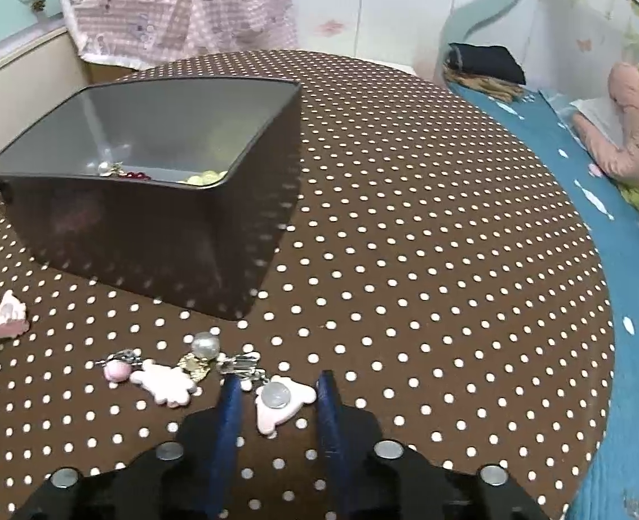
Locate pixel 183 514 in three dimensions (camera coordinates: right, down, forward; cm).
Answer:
(-2.7, 5.1, 5.3)

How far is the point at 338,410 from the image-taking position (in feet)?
0.308

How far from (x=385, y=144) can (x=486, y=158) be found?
0.292ft

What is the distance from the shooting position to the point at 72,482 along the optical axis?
5.0 cm

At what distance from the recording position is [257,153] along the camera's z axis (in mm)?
115

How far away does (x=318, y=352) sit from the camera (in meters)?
0.137

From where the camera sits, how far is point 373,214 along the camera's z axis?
194 millimetres

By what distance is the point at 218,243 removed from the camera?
0.110 meters

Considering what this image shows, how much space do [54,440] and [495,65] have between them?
5.256ft

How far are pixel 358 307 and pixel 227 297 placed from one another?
0.057m

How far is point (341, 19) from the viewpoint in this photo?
4.315ft

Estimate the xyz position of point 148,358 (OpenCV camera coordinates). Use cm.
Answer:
(-7.0, 4.0, 12.7)

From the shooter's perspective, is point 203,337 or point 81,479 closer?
point 81,479

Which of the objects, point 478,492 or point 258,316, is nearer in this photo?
point 478,492

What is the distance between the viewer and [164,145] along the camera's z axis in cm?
19.5

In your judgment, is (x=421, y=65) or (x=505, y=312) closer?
(x=505, y=312)

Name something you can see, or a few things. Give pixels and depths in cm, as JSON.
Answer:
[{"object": "pink bear charm", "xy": [280, 401], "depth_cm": 11.6}]

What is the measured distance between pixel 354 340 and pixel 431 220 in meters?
0.093
